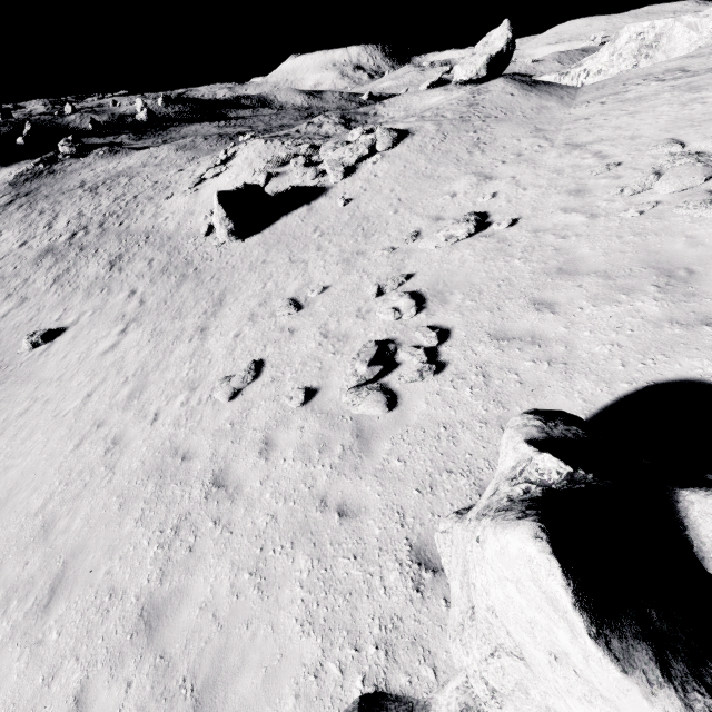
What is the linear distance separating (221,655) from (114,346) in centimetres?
1284

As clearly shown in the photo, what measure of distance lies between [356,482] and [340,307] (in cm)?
548

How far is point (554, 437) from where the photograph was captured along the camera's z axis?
336cm

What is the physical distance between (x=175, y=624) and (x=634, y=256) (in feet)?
32.7

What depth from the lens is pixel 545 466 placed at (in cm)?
284

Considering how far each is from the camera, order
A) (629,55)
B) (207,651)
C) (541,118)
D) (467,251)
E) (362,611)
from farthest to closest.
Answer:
(629,55) > (541,118) > (467,251) > (207,651) > (362,611)

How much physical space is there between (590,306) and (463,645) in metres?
5.72

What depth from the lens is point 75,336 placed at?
51.3ft

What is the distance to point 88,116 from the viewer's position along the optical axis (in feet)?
244

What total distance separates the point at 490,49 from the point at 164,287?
1051 inches

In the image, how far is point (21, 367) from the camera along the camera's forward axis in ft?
49.4

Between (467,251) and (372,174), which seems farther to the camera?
(372,174)

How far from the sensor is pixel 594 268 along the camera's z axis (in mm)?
7105

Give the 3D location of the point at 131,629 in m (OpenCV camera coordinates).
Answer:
(-3.27, 3.99, 5.20)

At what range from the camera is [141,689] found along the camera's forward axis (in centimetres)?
454

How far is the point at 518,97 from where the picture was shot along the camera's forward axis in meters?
19.0

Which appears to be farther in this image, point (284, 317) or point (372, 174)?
point (372, 174)

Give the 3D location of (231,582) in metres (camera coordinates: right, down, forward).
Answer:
(-1.80, 3.28, 5.15)

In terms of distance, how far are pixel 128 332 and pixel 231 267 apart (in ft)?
16.2

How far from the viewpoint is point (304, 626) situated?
171 inches

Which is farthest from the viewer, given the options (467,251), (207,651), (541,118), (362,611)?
(541,118)

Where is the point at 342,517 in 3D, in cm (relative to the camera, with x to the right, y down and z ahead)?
(-20, 238, 523)

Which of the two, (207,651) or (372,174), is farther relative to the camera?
(372,174)
